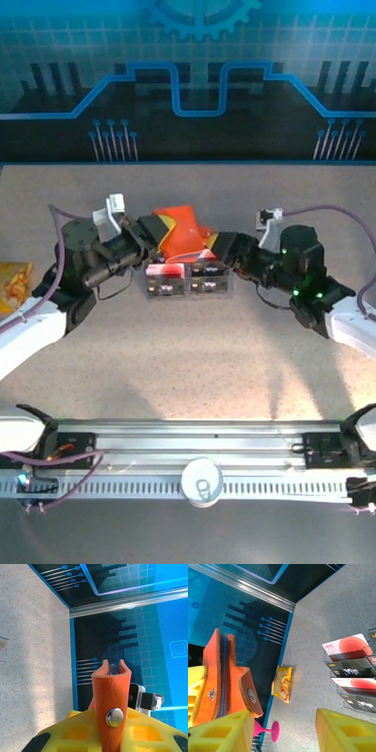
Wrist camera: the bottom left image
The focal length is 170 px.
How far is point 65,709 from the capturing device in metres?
0.65

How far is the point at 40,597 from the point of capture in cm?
57.7

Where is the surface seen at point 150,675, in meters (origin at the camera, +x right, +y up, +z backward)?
(0.248, -0.077, -0.727)

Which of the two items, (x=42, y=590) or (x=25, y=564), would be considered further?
(x=42, y=590)

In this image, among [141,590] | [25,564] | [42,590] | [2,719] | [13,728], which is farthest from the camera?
[141,590]

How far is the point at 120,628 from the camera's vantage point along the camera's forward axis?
80.4 cm

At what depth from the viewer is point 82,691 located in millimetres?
804

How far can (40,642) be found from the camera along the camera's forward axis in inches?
21.47

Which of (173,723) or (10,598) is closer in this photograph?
(10,598)

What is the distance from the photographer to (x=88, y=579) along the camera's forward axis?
0.66m

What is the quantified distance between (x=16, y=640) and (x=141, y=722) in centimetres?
43.3

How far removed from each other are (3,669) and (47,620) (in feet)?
0.89

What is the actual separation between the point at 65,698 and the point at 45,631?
10.41 inches

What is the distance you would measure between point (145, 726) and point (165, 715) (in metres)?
0.70

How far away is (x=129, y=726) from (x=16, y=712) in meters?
0.41

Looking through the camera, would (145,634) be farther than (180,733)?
Yes

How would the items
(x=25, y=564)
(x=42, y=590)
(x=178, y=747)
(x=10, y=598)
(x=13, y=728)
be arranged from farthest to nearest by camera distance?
(x=42, y=590) → (x=25, y=564) → (x=10, y=598) → (x=13, y=728) → (x=178, y=747)

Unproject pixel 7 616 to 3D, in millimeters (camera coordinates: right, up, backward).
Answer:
(-208, 101, -420)

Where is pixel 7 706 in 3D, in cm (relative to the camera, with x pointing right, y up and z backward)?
(-18.9, -10.6, -38.7)

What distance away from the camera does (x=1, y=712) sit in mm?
369

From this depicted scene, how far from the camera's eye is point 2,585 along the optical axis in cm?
41.6

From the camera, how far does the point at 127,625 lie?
31.33 inches

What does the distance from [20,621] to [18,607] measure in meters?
0.04
